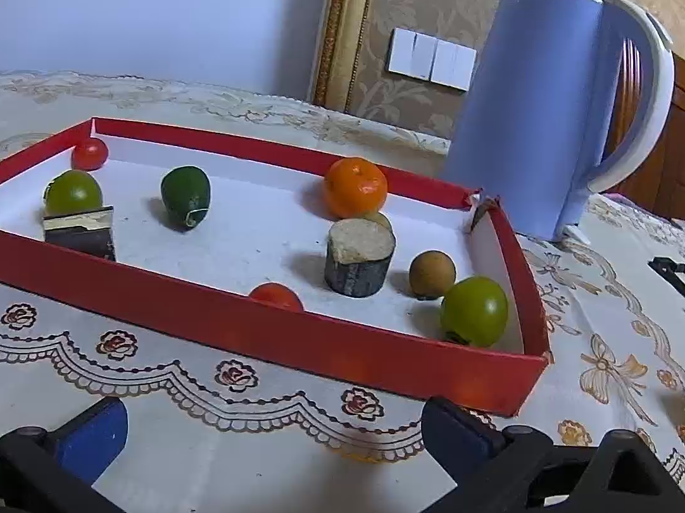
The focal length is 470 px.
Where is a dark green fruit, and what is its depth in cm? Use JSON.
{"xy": [186, 196], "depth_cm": 26.8}
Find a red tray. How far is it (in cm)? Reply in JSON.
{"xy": [154, 278], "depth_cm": 18.3}
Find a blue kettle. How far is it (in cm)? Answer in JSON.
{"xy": [559, 101], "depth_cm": 31.5}
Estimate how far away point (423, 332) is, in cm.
23.0
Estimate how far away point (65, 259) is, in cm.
18.9
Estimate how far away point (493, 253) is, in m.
0.283
